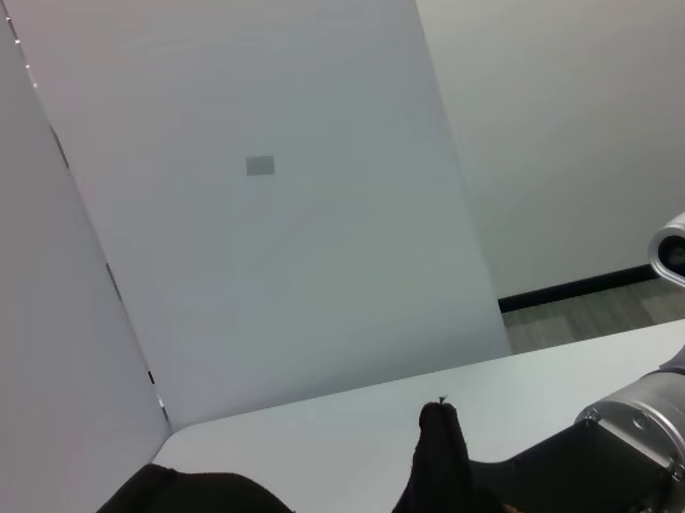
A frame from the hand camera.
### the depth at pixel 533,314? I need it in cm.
308.9cm

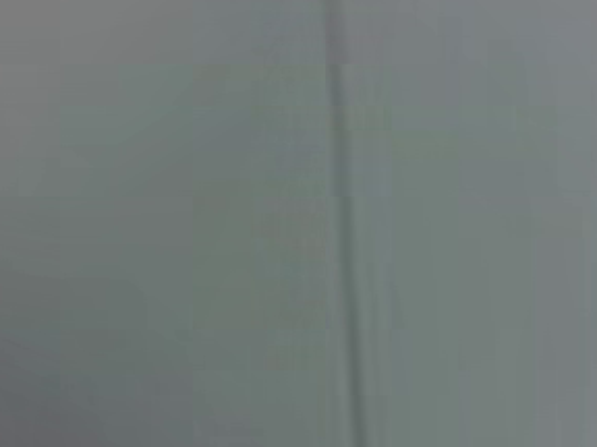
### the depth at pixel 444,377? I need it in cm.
72.6cm

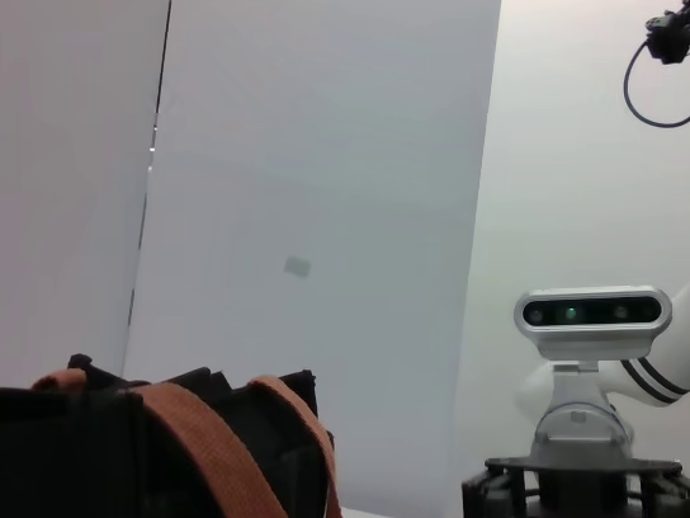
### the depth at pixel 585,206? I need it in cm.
213.4cm

